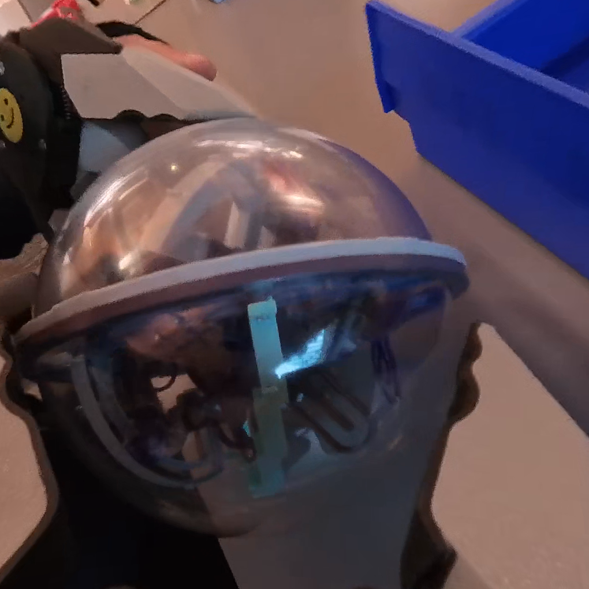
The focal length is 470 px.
(1) How far is the maze ball at (244, 335) from me, looking through this camera? Reply in plain English.
Solution: About 11.5 centimetres.
(2) I'm wondering how far the maze ball at (244, 335) is from the surface at (203, 243). Reply in plain English.
Solution: About 2.9 centimetres.
(3) camera-to-surface at (504, 163) minus camera-to-surface at (151, 249)? Reply in plain English.
Solution: by 11.5 centimetres
(4) Could you estimate how far the surface at (203, 243) is from the camera? Reply in plain English.
Solution: Roughly 12.6 centimetres from the viewpoint.
(5) Determine whether the surface at (313, 464) is located at a distance greater than 30 centimetres from the camera.
Solution: no
(6) What's the depth to the surface at (524, 344)? Reply in plain English.
Solution: Roughly 23.8 centimetres.
